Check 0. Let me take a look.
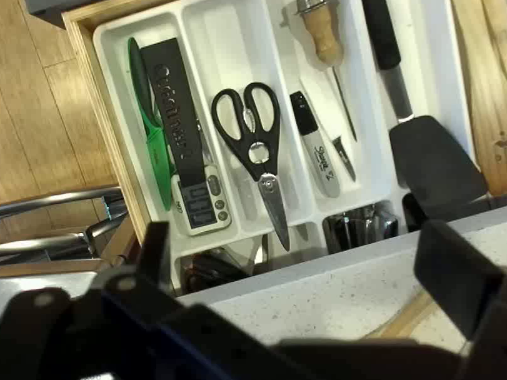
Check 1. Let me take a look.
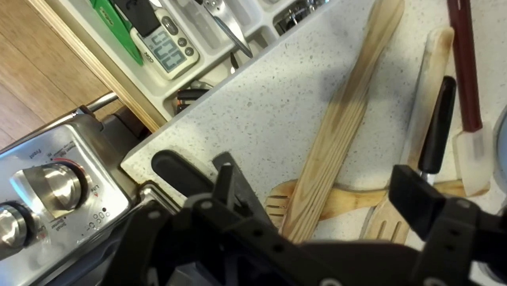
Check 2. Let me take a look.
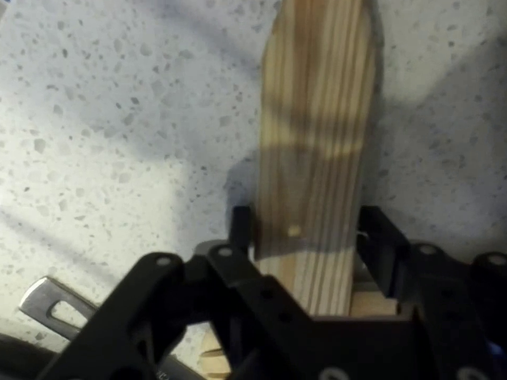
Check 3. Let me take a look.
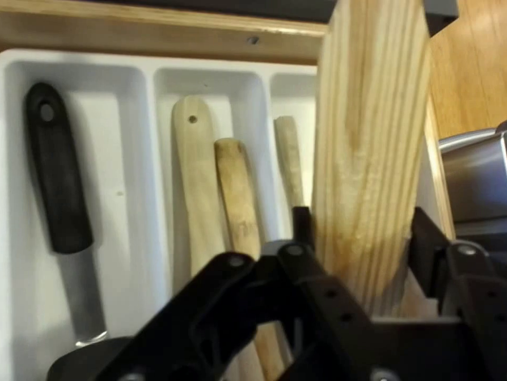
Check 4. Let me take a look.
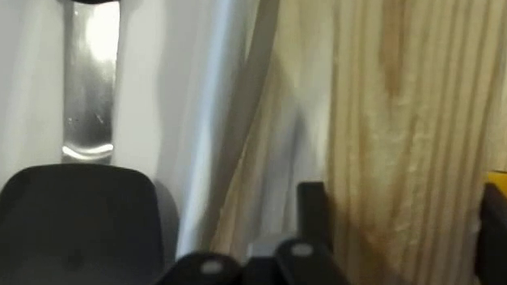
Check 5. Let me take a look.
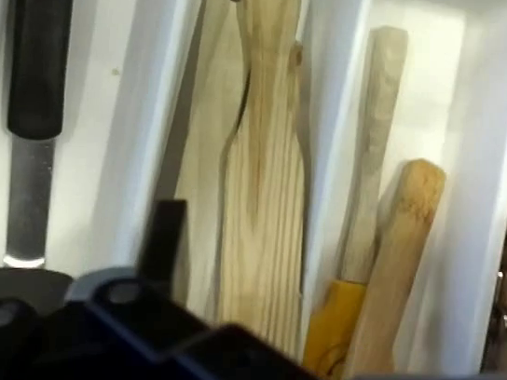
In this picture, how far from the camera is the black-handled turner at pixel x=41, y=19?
About 0.339 m
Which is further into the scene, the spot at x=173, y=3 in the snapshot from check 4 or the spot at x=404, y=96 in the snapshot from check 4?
The spot at x=173, y=3 in the snapshot from check 4
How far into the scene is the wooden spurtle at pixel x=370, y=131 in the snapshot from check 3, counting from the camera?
About 0.138 m
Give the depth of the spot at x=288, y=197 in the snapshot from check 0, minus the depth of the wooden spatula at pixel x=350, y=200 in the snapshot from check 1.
0.207 m
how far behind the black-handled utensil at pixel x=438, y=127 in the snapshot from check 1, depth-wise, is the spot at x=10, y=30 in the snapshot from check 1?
About 0.677 m
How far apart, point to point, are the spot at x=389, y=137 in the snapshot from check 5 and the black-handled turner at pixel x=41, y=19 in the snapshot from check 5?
About 0.203 m
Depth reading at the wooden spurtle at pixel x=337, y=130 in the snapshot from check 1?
About 0.317 m
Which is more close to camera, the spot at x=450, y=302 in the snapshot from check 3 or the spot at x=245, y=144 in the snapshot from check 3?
The spot at x=450, y=302 in the snapshot from check 3
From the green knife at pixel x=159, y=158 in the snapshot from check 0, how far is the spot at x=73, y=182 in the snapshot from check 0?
About 0.854 m
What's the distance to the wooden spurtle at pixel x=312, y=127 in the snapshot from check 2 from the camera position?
About 0.152 m
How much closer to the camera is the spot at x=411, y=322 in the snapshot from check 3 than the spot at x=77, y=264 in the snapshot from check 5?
0.274 m
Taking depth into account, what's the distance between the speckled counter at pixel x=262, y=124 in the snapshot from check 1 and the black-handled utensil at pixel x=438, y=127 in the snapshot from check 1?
About 0.202 m
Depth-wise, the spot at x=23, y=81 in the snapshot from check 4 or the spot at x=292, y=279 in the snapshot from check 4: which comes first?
The spot at x=292, y=279 in the snapshot from check 4
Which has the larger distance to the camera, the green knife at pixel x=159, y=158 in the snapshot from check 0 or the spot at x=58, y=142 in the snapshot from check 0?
The spot at x=58, y=142 in the snapshot from check 0
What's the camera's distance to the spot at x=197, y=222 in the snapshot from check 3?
About 0.309 m
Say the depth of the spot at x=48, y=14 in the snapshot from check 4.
About 0.260 m
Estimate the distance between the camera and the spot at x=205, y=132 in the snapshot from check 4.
About 0.224 m
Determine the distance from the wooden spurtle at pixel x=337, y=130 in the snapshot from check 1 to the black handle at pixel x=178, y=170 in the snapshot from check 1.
About 0.173 m
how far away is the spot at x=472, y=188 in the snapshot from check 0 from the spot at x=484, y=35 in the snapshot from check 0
About 0.173 m
